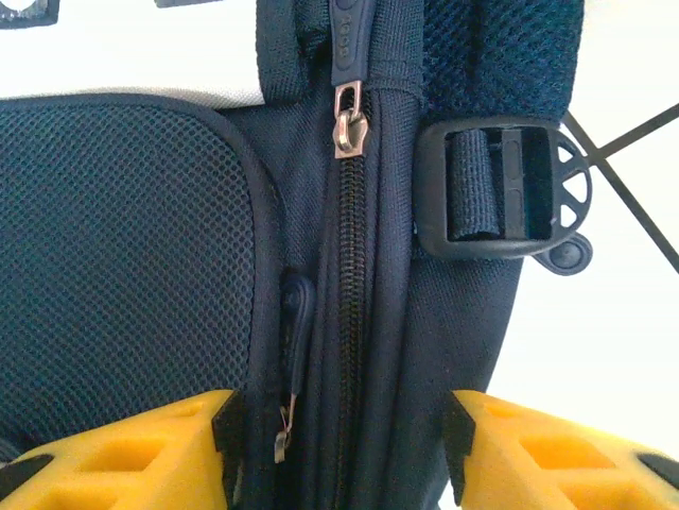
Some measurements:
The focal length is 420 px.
the backpack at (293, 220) L/R of the gripper	left
TCP lateral offset to the zip at (352, 16)	right 0.002 meters
remaining fingertip advance to the zip at (352, 16)	0.051 meters
end effector to the backpack axial	0.035 meters
gripper-frame up/down to the zip at (352, 16)	up 0.080 meters
